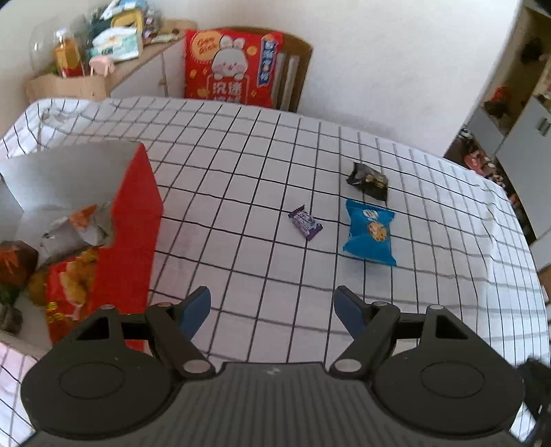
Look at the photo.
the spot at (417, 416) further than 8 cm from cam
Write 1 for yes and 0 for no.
0
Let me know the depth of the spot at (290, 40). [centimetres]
75.3 cm
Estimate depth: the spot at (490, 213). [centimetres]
38.2 cm
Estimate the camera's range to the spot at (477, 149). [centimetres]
191.3 cm
